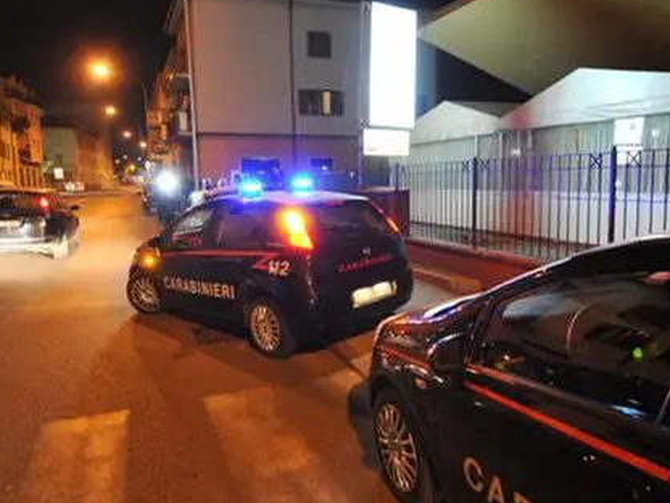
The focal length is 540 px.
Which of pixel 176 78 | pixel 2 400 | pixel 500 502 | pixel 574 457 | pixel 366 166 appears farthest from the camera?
pixel 176 78

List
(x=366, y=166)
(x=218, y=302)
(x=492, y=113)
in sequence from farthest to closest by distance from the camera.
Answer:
(x=366, y=166)
(x=492, y=113)
(x=218, y=302)

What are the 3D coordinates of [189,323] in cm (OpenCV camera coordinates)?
(-173, 85, 694)

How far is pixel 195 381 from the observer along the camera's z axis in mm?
5059

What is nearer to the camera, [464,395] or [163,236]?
[464,395]

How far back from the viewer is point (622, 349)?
2.31m

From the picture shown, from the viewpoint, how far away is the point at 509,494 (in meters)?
2.17

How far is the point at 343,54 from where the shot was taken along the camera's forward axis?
92.6 ft

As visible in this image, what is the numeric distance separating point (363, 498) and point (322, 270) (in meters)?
2.44

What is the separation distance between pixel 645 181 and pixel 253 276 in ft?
25.8

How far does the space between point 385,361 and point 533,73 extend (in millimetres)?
15157

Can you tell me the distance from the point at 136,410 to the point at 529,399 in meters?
3.39

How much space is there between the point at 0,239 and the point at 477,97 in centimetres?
1738

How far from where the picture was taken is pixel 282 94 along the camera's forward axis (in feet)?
90.0

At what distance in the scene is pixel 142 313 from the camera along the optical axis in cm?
742

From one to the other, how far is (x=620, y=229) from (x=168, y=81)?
34613 millimetres

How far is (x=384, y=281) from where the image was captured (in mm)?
5738

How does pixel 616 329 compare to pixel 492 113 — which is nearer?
pixel 616 329

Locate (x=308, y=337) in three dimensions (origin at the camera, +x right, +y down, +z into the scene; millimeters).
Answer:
(-224, 806, 5332)

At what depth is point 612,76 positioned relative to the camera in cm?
923

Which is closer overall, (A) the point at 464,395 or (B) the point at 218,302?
(A) the point at 464,395

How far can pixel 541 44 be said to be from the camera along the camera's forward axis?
45.2ft

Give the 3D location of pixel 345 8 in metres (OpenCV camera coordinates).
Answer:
(0.62, -12.78, 27.81)
